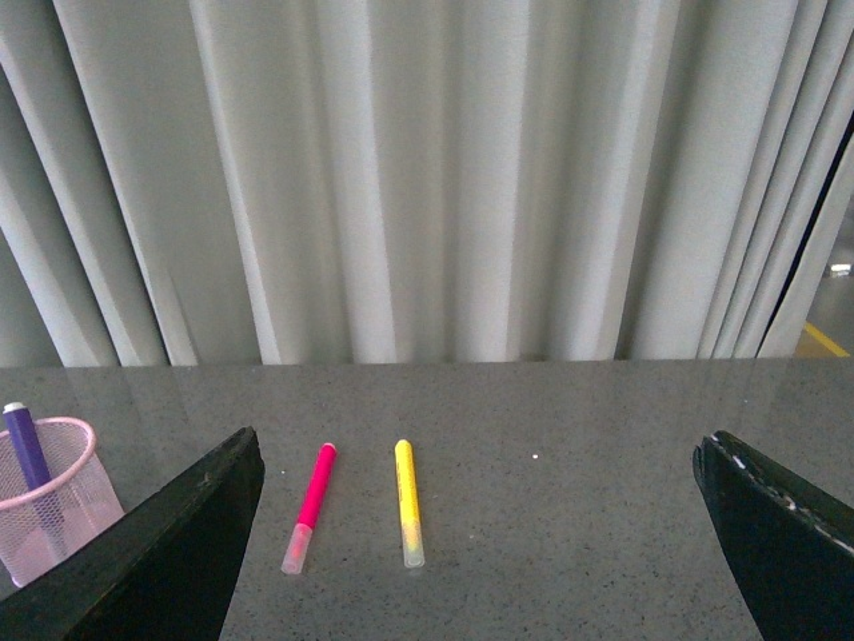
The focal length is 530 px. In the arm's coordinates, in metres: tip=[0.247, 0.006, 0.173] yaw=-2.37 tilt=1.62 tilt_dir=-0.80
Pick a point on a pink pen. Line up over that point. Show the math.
Pink pen: pixel (295, 557)
Where the gripper would land: below the picture
Gap right in the picture ≈ -0.119 m
Gap up in the picture ≈ 0.203 m
Picture right, in the arm's axes = (cos(yaw), sin(yaw)) = (cos(-2.37), sin(-2.37)) = (-0.717, -0.697)
Picture up, in the arm's axes = (-sin(yaw), cos(yaw)) = (0.697, -0.717)
Move = gap right × picture right + gap up × picture up = -0.119 × (-0.717, -0.697) + 0.203 × (0.697, -0.717) = (0.227, -0.063) m
Goal = tip + move = (0.247, 0.006) + (0.227, -0.063) = (0.474, -0.057) m
Distance to move = √(0.227² + (-0.063)²) = 0.236 m
Lined up before moving (within 0.02 m)? 0.236 ≥ 0.02, so no
